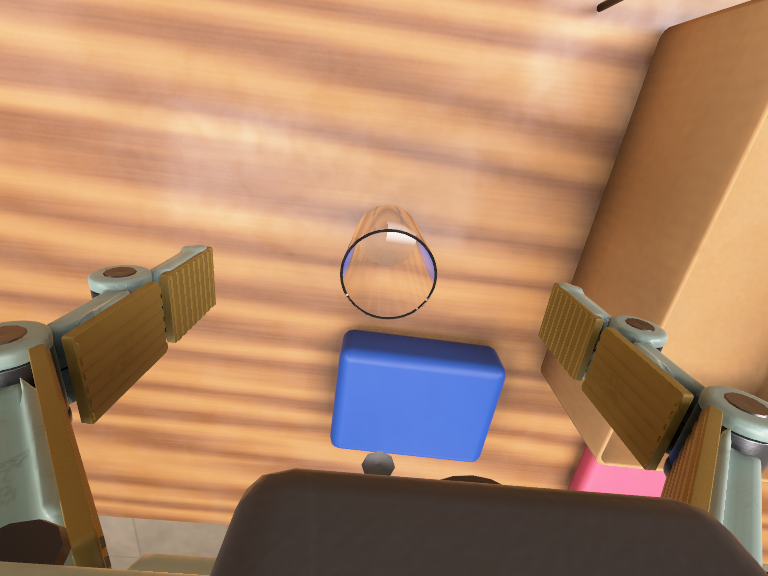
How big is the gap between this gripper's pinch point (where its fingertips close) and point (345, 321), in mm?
218

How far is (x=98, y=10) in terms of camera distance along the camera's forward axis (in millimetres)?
305

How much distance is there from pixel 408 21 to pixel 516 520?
0.365 m

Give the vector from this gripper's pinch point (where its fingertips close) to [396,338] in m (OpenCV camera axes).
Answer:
(0.014, 0.051, 0.200)

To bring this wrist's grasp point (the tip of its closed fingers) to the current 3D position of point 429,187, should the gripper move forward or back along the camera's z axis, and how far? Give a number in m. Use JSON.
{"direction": "forward", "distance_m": 0.155}

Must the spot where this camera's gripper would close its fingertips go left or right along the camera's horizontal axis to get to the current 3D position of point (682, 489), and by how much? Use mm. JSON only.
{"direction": "right", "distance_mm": 69}

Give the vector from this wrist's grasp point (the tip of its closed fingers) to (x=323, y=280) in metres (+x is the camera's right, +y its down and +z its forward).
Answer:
(-0.062, -0.010, 0.192)

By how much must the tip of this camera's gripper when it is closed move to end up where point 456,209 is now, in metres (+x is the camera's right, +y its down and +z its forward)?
(0.070, -0.078, 0.163)

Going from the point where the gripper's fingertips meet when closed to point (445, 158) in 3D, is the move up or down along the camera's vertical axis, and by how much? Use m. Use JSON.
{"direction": "up", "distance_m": 0.120}

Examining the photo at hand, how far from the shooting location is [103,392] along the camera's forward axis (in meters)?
0.124

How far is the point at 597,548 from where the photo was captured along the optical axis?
2.1cm

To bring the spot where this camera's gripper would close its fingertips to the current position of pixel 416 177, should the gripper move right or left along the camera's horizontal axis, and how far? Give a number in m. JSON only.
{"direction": "right", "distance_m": 0.030}

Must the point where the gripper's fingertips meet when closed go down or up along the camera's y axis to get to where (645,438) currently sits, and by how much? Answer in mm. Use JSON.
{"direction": "down", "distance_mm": 49}

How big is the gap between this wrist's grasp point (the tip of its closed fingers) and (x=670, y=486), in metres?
0.137

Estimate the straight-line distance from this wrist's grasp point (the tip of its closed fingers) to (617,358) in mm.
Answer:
110

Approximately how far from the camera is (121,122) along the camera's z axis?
1.107 feet

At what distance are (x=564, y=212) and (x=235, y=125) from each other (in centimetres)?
31.4

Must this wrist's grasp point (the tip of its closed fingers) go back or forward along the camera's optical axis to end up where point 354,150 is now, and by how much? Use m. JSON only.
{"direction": "forward", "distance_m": 0.142}

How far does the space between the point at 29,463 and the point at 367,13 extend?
1.135ft

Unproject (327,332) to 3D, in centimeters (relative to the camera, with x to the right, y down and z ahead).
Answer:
(-6.2, 4.9, 42.2)
